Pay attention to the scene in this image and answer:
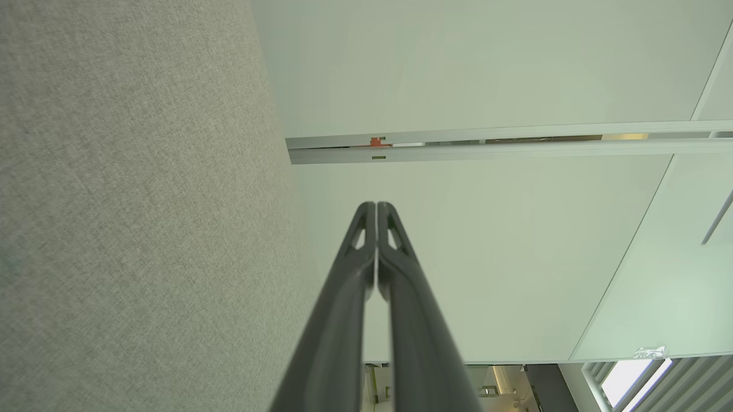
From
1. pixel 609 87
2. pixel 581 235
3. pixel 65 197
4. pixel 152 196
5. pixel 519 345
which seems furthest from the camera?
pixel 519 345

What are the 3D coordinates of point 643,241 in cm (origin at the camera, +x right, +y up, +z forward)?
(85.5, -11.1, 87.9)

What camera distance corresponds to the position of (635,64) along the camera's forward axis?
1.942ft

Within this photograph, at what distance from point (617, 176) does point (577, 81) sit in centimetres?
30.8

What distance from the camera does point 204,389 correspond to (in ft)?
0.735

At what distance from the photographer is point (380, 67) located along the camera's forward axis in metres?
0.628

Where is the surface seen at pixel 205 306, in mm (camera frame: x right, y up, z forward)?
(-122, -76, 226)

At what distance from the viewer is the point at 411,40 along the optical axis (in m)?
0.595

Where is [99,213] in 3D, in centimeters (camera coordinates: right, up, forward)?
(-13.4, -0.4, 14.6)

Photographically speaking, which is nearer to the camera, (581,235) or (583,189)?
(583,189)

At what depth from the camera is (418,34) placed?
0.587 meters

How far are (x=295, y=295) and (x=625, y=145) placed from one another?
0.832m

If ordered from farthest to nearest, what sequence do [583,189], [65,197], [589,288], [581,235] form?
[589,288], [581,235], [583,189], [65,197]

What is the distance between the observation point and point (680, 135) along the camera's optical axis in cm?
67.9

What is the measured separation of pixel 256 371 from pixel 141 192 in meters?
0.221

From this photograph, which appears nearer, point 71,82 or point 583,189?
point 71,82

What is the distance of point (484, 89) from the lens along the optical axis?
0.641m

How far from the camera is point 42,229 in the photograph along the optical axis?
121mm

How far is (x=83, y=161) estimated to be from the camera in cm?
13.7

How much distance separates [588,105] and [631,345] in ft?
3.725

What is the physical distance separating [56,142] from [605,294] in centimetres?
136.7

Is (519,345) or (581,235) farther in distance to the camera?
(519,345)

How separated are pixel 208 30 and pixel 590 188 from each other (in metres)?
0.916
